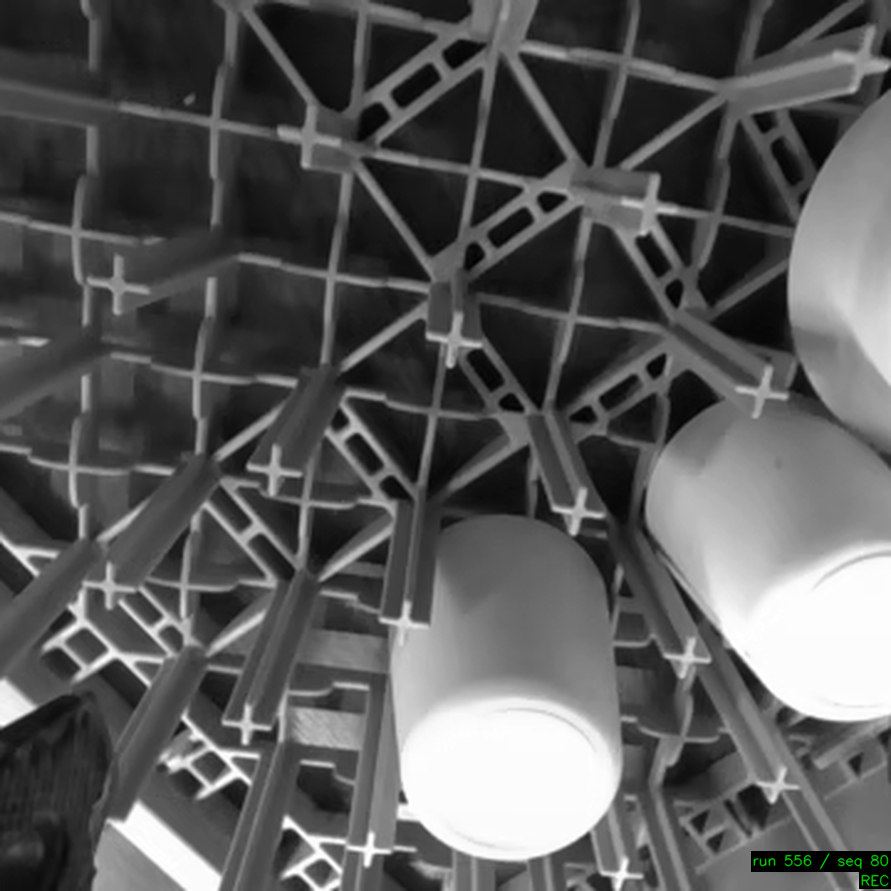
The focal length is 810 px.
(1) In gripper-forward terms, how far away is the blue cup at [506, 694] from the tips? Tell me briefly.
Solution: Still 79 mm.
